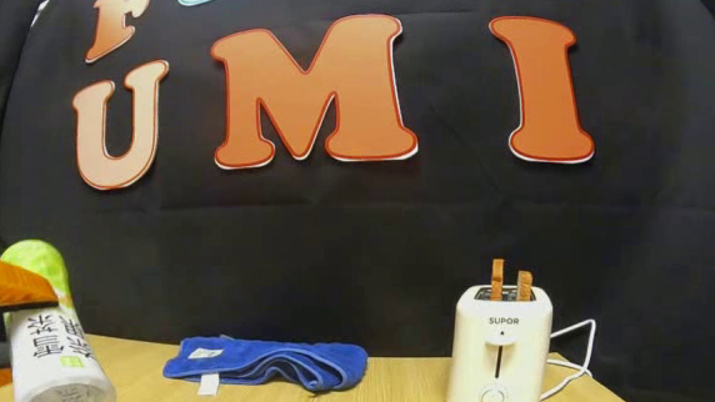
please estimate depth for point x=41, y=75
I need it in millimetres. A rough figure will do. Return JSON.
=> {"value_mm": 829}
What's the distance between point x=149, y=98 and point x=41, y=75 in millimetres? A rough figure will do. Return JSON.
=> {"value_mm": 496}
Check which of point x=536, y=122 and point x=149, y=98 is farther from the camera. Return JSON.
=> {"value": "point x=149, y=98"}
